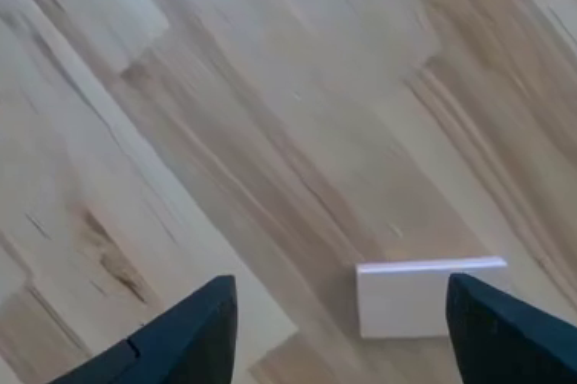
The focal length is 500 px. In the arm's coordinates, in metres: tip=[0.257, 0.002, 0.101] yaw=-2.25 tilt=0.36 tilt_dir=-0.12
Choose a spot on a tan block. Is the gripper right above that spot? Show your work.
Tan block: at (429, 299)
Going straight down, the gripper lands at: (373, 237)
Gap right in the picture ~ 0.024 m
Gap up in the picture ~ -0.025 m
Picture right, in the arm's axes = (cos(yaw), sin(yaw)) = (cos(-2.25), sin(-2.25)) = (-0.628, -0.778)
Picture up, in the arm's axes = (-sin(yaw), cos(yaw)) = (0.778, -0.628)
Move = gap right * picture right + gap up * picture up = 0.024 * (-0.628, -0.778) + (-0.025) * (0.778, -0.628) = (-0.035, -0.003) m
Goal = tip + move = (0.257, 0.002) + (-0.035, -0.003) = (0.222, -0.001) m
Distance to move = sqrt((-0.035)**2 + (-0.003)**2) = 0.035 m
Lined up (within 0.02 m)? 0.035 >= 0.02, so no
